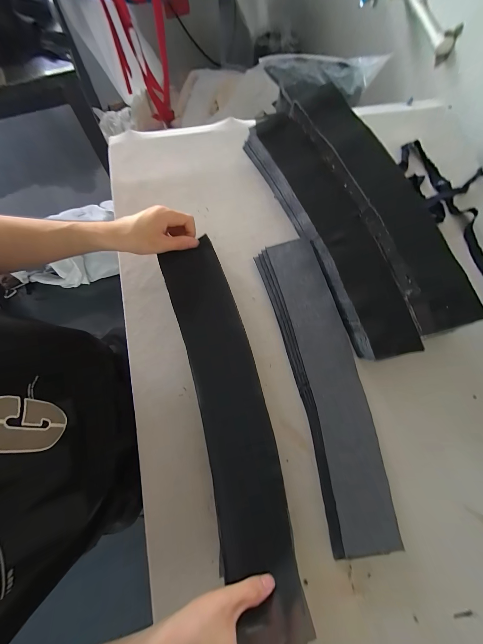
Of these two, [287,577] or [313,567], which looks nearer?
[287,577]

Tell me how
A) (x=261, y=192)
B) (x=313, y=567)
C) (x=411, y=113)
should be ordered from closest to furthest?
(x=313, y=567)
(x=261, y=192)
(x=411, y=113)

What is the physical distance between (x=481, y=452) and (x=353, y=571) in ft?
0.985

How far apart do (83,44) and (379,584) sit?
164.6 cm

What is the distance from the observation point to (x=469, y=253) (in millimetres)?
455

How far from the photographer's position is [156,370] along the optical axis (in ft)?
1.295

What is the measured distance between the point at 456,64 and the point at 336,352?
863 mm

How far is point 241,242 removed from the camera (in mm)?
448

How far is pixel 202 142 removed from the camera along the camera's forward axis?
495mm

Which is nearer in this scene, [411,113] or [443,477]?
[443,477]

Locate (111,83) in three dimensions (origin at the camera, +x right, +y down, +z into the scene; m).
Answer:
(-0.542, -0.996, 0.947)

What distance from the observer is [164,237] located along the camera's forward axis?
1.103 feet

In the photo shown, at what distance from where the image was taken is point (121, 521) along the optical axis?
0.356 meters

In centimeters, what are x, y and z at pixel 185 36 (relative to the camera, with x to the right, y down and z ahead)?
(-28.8, -146.9, 116.7)

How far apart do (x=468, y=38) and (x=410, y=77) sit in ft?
0.384

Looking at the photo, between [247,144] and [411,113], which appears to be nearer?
[247,144]

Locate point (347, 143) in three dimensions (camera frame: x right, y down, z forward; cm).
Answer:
(20.1, -33.8, 43.0)

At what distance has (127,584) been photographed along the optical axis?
30.6 cm

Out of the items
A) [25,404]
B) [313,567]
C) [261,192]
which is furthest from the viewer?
[261,192]

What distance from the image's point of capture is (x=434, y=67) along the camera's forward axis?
619 millimetres

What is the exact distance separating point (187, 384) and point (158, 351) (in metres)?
0.076

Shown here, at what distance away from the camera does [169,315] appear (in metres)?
0.413

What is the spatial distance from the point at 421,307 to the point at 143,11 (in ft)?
3.993
